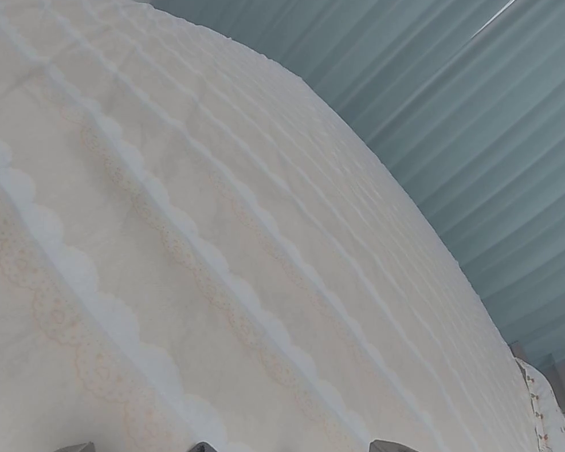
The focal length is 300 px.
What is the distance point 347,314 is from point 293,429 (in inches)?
4.77

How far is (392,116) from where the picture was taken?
138.7 cm

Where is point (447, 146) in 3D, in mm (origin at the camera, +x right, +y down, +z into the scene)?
(747, -381, 1317)

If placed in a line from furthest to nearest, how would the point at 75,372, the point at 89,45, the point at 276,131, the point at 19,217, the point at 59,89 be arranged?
the point at 276,131 > the point at 89,45 > the point at 59,89 > the point at 19,217 > the point at 75,372

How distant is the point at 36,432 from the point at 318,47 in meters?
1.69

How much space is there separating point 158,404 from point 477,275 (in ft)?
5.32

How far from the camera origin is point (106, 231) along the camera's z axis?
13.1 centimetres

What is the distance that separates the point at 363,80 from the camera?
1399mm

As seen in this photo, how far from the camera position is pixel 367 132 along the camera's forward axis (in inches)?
57.07

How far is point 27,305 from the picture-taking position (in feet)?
0.27

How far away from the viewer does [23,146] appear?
0.414ft

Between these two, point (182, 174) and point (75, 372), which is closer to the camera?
point (75, 372)

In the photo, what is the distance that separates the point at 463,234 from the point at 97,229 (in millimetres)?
1556

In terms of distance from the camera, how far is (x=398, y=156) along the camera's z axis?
1417mm

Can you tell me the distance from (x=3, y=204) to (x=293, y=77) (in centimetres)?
112.9

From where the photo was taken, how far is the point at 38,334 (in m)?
0.08

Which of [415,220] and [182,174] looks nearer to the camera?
[182,174]

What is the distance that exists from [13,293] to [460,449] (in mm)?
406

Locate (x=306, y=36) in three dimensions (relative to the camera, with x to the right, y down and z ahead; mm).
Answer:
(146, -954, 1442)

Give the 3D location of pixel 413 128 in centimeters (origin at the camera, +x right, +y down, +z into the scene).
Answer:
(60.2, -46.4, 136.3)

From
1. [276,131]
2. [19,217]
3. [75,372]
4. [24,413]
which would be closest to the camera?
[24,413]

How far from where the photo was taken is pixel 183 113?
0.895 ft

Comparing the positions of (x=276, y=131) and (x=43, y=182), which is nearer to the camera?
(x=43, y=182)
